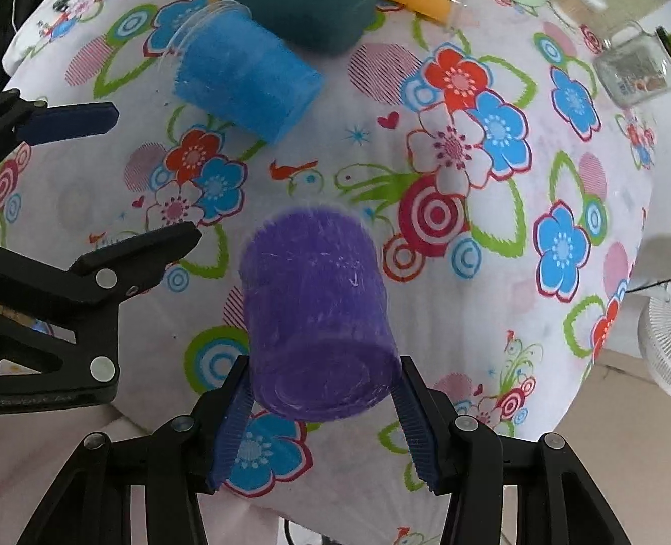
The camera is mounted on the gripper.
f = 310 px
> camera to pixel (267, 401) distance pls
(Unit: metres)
0.099 metres
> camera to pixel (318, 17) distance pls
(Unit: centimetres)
14.7 centimetres
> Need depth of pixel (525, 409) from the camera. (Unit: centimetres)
21.5 centimetres
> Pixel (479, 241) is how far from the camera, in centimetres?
20.5 centimetres
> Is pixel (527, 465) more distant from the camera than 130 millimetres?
No
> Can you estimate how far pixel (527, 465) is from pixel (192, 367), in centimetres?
19.5 centimetres
